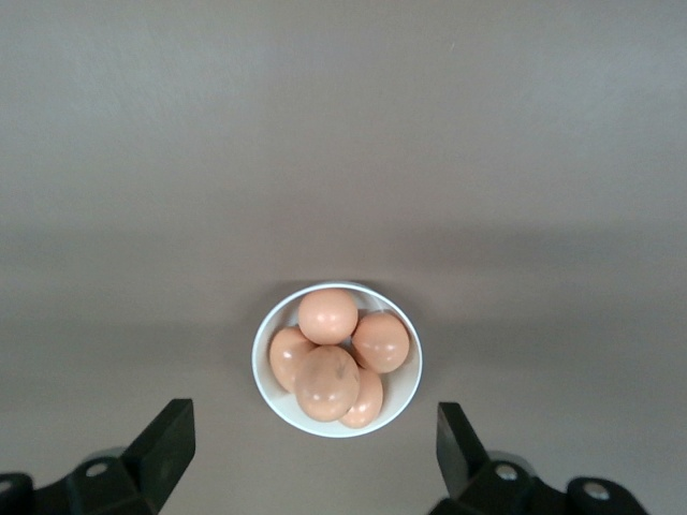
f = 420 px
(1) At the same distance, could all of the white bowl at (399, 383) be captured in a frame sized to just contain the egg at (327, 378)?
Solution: no
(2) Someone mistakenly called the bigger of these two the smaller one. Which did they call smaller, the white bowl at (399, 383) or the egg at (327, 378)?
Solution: the white bowl
